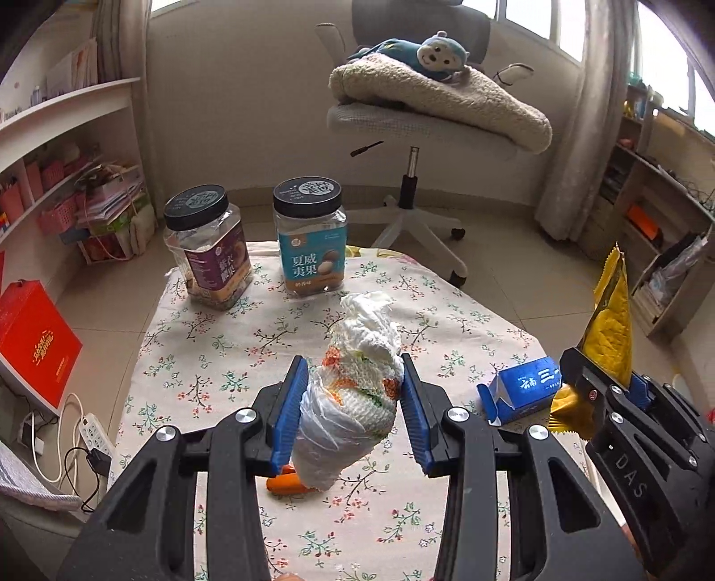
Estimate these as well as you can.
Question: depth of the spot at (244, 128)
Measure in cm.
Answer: 96.3 cm from the camera.

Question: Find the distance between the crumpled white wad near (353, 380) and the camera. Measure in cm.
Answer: The crumpled white wad near (353, 380) sits about 10.2 cm away.

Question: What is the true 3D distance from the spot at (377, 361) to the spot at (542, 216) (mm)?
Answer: About 1564 mm apart.

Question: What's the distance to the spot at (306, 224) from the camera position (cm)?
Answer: Somewhere near 33.6 cm.

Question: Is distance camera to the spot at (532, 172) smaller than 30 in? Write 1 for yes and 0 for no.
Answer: 0

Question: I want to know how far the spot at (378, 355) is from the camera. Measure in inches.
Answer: Around 4.1 in.

